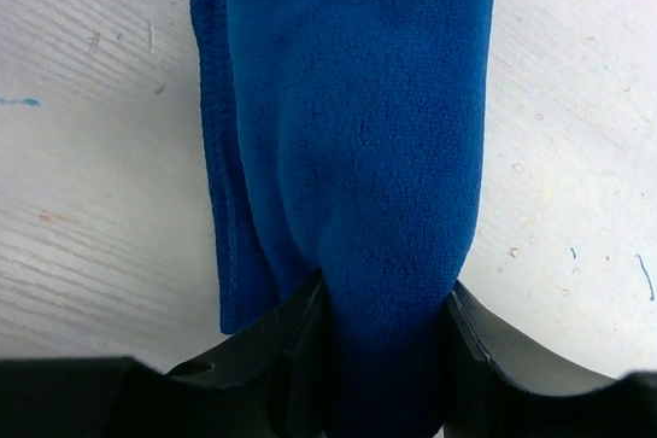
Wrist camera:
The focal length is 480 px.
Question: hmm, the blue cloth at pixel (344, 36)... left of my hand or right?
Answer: left

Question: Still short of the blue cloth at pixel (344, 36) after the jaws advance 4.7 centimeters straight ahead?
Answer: no

